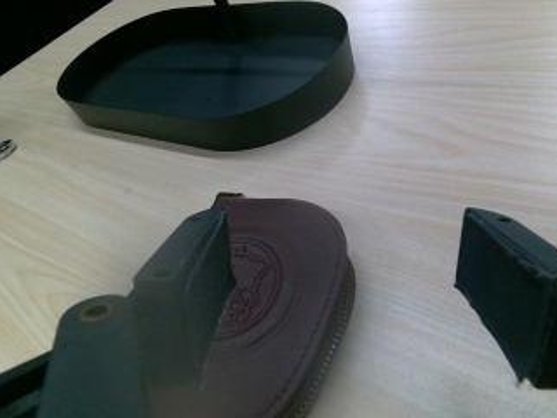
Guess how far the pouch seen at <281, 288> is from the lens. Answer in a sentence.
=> In this image, the depth of the pouch seen at <281, 288> is roughly 15.5 cm.
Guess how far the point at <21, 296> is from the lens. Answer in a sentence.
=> In this image, the depth of the point at <21, 296> is roughly 24.1 cm.
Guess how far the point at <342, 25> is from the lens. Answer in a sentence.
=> In this image, the depth of the point at <342, 25> is roughly 28.5 cm.
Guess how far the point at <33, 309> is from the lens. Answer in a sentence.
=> In this image, the depth of the point at <33, 309> is roughly 23.1 cm.
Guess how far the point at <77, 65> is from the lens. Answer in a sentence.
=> In this image, the depth of the point at <77, 65> is roughly 40.0 cm.
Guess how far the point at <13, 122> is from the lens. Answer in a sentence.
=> In this image, the depth of the point at <13, 122> is roughly 42.1 cm.
